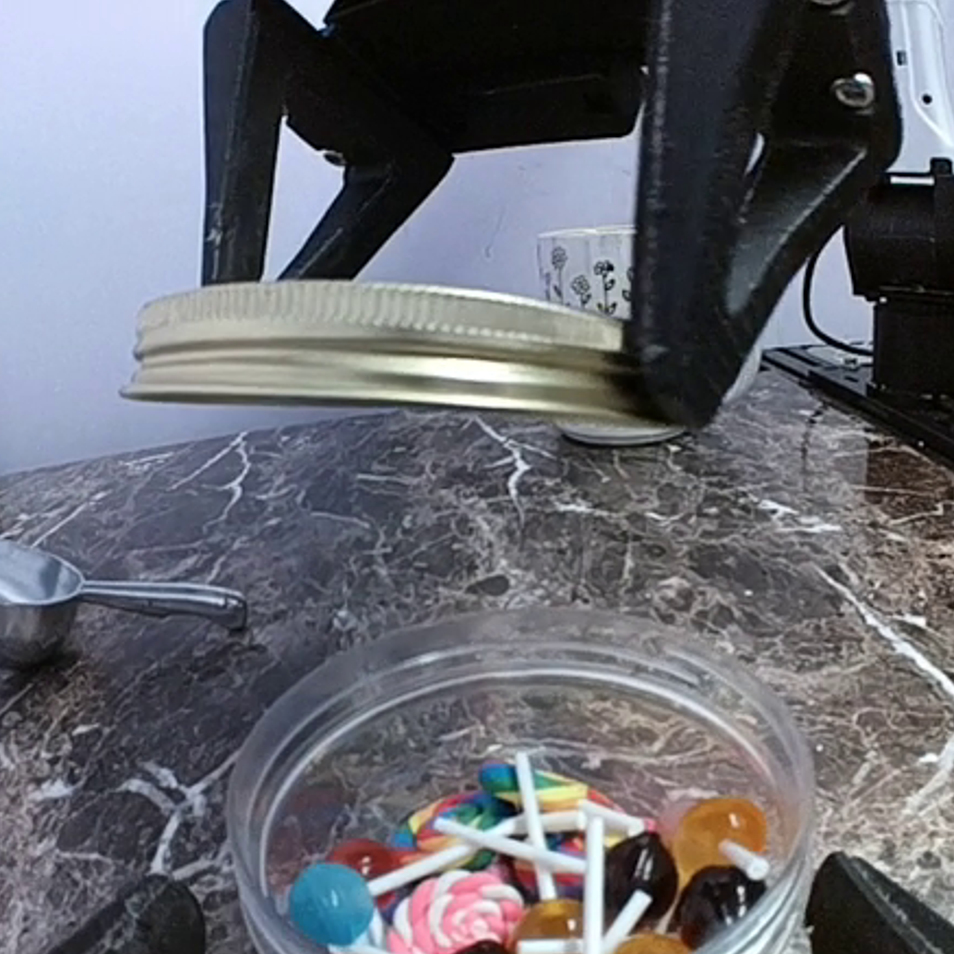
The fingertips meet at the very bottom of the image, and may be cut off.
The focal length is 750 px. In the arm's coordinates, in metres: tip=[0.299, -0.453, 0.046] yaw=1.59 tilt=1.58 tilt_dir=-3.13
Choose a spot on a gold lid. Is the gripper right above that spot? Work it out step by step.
Gold lid: at (306, 343)
Where the gripper would land: (513, 949)
Error right in the image ≈ -0.014 m
Error up in the image ≈ 0.010 m
Image right, in the arm's axes = (cos(yaw), sin(yaw)) = (cos(1.59), sin(1.59)) = (-0.019, 1.000)
Image up, in the arm's axes = (-sin(yaw), cos(yaw)) = (-1.000, -0.019)
Move = error right × image right + error up × image up = -0.014 × (-0.019, 1.000) + 0.010 × (-1.000, -0.019) = (-0.010, -0.014) m
Goal = tip + move = (0.299, -0.453) + (-0.010, -0.014) = (0.289, -0.467) m
Length of the move = √((-0.010)² + (-0.014)²) = 0.017 m
Lined up (within 0.02 m)? 0.017 < 0.02, so yes
